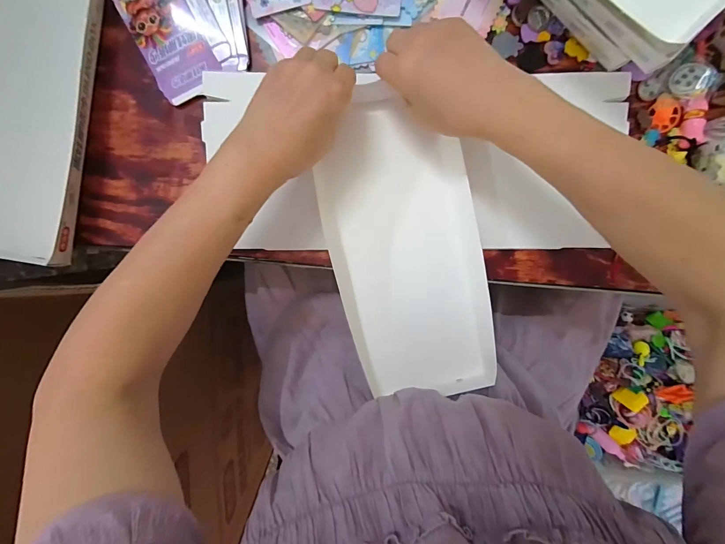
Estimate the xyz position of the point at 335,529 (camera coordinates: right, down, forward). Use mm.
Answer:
(-16, 156, 203)

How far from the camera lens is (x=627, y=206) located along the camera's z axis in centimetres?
23.6

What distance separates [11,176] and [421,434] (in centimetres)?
52.9

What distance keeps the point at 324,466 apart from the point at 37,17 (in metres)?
0.558

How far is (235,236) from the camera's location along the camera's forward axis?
0.885 feet

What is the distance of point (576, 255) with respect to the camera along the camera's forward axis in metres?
0.385

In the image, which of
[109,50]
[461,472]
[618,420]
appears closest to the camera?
[461,472]

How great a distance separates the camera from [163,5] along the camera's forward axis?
33.7cm

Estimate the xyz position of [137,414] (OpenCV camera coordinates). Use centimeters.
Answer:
(-15.5, 9.9, 23.2)

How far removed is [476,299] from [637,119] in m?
0.265

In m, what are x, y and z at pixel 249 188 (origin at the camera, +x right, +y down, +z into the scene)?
(-0.088, -0.065, 0.260)

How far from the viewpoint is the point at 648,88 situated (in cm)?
36.8

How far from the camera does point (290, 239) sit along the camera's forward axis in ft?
1.219

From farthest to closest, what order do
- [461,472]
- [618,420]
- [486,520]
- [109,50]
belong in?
1. [618,420]
2. [109,50]
3. [461,472]
4. [486,520]

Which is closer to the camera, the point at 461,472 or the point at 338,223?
the point at 461,472

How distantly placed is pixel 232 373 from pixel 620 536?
2.012 feet

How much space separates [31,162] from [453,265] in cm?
51.6

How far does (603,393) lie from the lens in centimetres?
62.4

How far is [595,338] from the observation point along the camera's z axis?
50.4cm

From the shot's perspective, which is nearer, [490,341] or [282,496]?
[282,496]

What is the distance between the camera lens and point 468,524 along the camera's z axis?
212 millimetres

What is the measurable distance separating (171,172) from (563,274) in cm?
46.0
